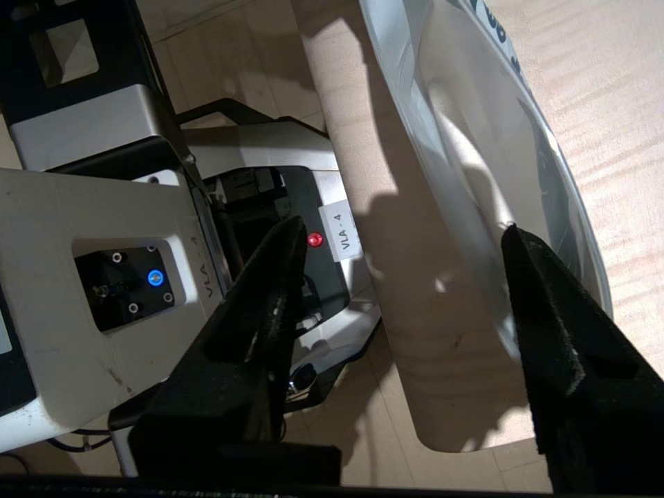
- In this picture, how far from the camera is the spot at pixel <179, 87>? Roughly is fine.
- Approximately 112 centimeters.
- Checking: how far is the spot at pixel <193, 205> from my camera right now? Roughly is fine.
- Approximately 46 centimeters.
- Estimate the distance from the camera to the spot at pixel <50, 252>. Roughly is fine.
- Approximately 25 centimeters.
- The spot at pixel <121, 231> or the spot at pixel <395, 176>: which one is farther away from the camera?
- The spot at pixel <121, 231>.
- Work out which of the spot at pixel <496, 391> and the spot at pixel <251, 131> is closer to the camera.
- The spot at pixel <496, 391>.
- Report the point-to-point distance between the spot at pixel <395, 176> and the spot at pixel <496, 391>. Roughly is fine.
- Approximately 15 centimeters.
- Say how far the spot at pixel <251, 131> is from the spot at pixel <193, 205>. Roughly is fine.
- Approximately 40 centimeters.
